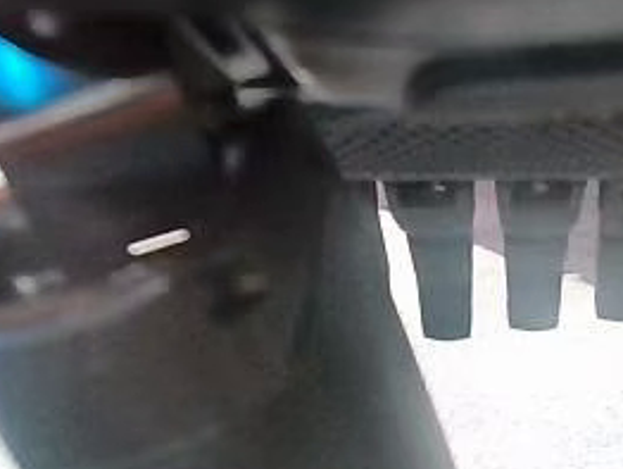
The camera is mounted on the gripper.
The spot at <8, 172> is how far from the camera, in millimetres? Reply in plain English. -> Its depth is about 67 millimeters.
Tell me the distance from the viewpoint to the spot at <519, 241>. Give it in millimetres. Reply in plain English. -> Its depth is about 117 millimeters.
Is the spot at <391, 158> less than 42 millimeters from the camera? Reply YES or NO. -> NO
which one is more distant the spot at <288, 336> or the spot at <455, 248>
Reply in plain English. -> The more distant is the spot at <455, 248>.
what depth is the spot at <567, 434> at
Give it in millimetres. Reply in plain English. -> Approximately 526 millimeters.
